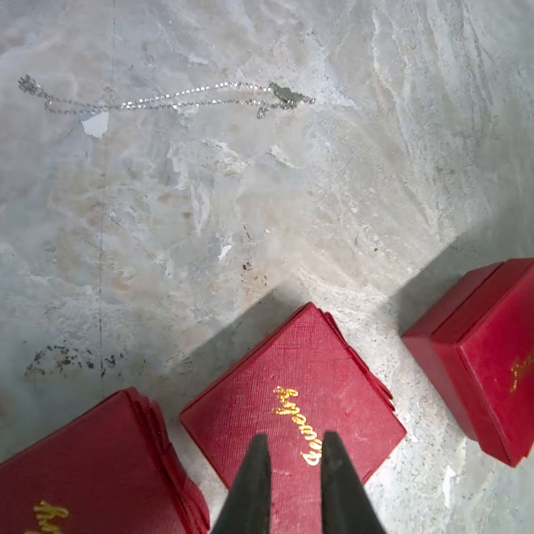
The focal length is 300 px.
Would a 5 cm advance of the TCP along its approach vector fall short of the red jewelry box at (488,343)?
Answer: Yes
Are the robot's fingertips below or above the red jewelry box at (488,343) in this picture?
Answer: Below
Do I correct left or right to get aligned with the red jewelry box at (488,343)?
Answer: Right
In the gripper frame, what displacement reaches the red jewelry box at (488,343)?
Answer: Right by 11.1 cm, down by 2.4 cm, forward by 7.3 cm
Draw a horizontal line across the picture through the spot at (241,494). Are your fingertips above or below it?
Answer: Above
